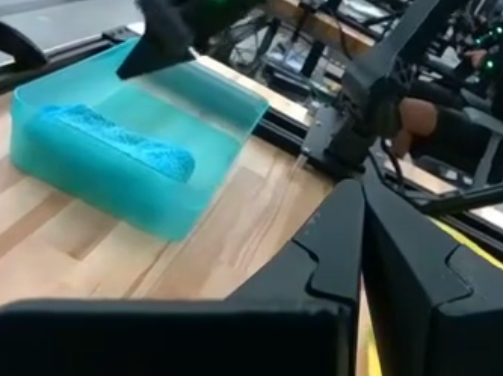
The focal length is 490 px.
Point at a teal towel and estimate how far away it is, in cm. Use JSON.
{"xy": [160, 154], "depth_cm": 46.5}
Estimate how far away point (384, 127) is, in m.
0.664
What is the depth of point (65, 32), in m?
2.653
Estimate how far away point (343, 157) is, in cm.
69.1
